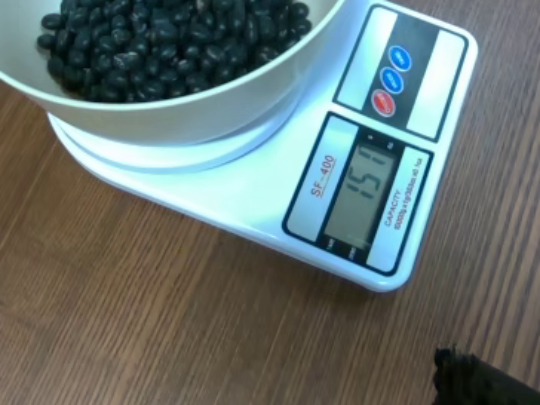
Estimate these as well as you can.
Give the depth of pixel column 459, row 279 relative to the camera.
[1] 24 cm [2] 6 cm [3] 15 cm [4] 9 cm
[1] 24 cm
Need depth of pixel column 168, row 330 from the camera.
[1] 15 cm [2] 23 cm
[2] 23 cm
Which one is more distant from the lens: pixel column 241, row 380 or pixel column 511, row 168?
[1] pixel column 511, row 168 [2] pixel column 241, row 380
[1] pixel column 511, row 168
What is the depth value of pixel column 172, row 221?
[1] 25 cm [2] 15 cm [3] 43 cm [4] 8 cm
[1] 25 cm
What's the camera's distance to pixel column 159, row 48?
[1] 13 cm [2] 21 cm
[2] 21 cm
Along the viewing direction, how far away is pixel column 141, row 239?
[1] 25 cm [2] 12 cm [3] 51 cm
[1] 25 cm
